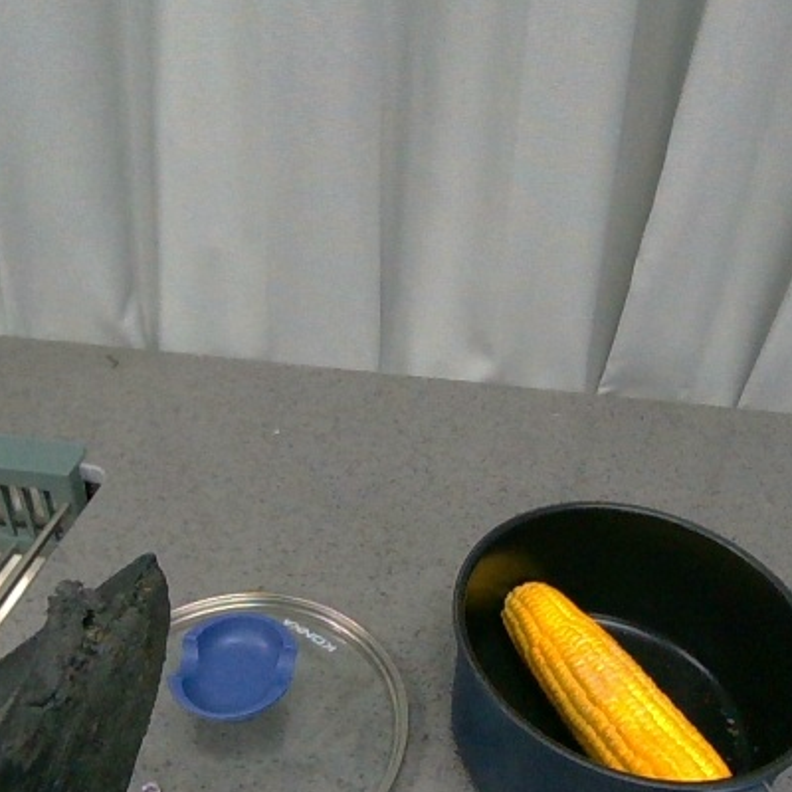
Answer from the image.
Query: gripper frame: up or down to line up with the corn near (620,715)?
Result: For pointing at the corn near (620,715), the required vertical shift in the tool frame is down.
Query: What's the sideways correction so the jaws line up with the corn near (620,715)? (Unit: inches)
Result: Roughly 3.1 inches to the right for the corn near (620,715).
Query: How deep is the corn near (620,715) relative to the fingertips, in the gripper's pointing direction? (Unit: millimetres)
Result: The corn near (620,715): 159 millimetres.
